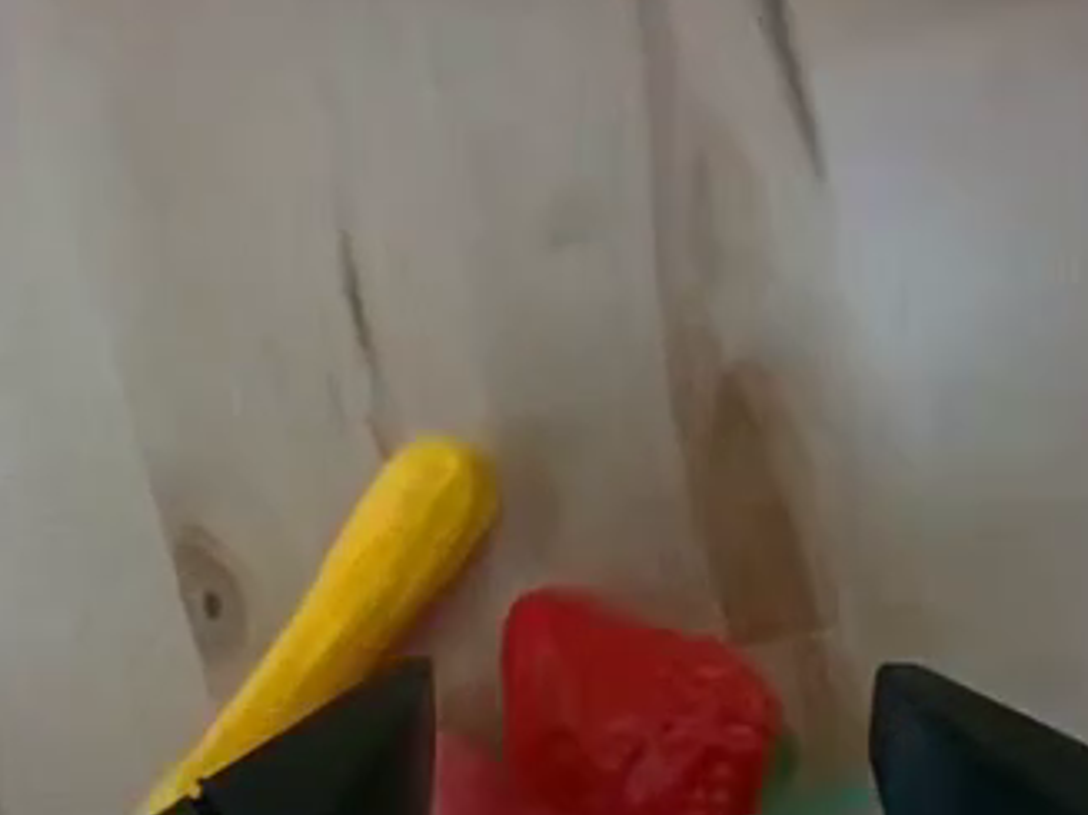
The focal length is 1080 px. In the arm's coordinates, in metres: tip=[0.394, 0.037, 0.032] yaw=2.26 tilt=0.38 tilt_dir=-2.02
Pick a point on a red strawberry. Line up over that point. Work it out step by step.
Red strawberry: at (630, 740)
Spot straight below the gripper: (661, 699)
Error right in the picture: about -0.003 m
Error up in the picture: about -0.004 m
Picture right, in the arm's axes = (cos(yaw), sin(yaw)) = (cos(2.26), sin(2.26)) = (-0.636, 0.772)
Picture up, in the arm's axes = (-sin(yaw), cos(yaw)) = (-0.772, -0.636)
Move = error right * picture right + error up * picture up = -0.003 * (-0.636, 0.772) + (-0.004) * (-0.772, -0.636) = (0.005, 0.000) m
Goal = tip + move = (0.394, 0.037) + (0.005, 0.000) = (0.399, 0.037) m
Length of the move = sqrt(0.005^2 + 0.000^2) = 0.005 m
Lined up already (within 0.02 m)? 0.005 < 0.02, so yes
